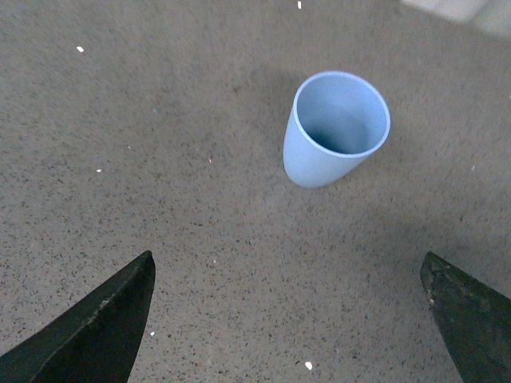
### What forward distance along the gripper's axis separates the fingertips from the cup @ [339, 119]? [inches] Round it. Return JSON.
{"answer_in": 9}

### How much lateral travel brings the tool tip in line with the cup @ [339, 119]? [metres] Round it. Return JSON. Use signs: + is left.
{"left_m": -0.07}

